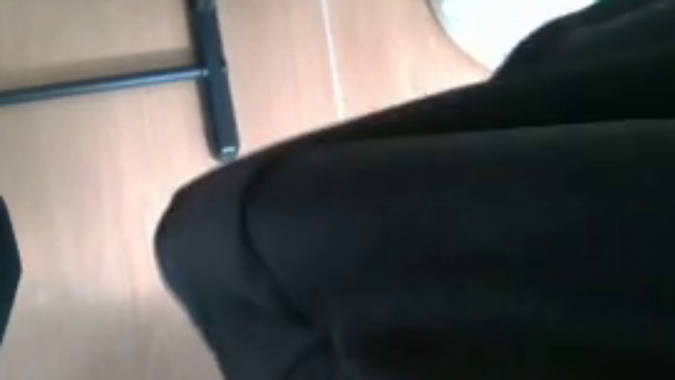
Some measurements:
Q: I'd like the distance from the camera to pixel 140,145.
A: 1107mm
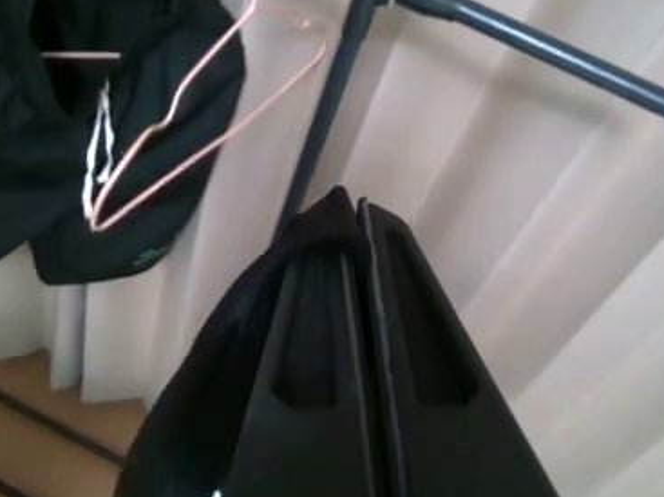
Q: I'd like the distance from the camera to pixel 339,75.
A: 537mm
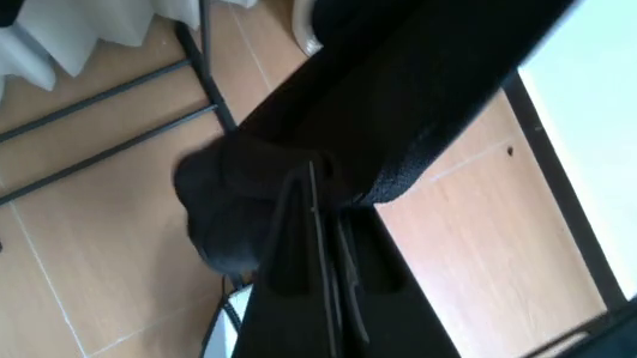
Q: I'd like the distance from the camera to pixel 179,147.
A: 1191mm
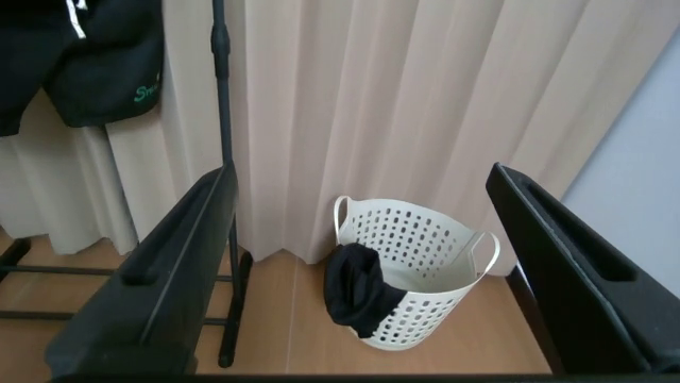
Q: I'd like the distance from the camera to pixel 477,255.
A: 1107mm
